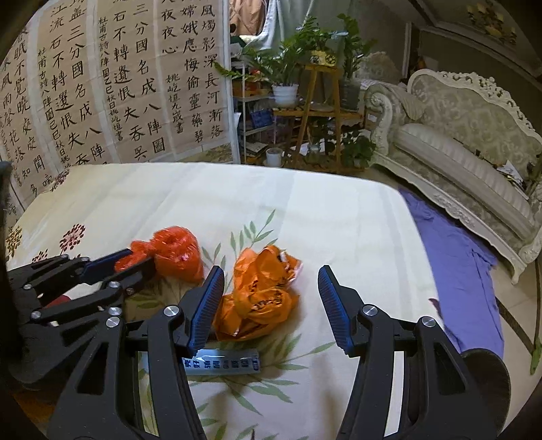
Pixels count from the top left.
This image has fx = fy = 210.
the point at 337,122 distance from lens = 1124 mm.
the point at 216,169 distance from viewpoint = 303 mm.
the point at 154,173 depth value = 302 mm.
the point at 431,105 compared to the point at 118,204, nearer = The point at 118,204.
the point at 407,300/the point at 242,156 closer to camera = The point at 407,300.
the point at 337,122 ↔ the point at 431,105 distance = 1131 mm.
the point at 242,156–the point at 118,204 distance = 1163 mm.
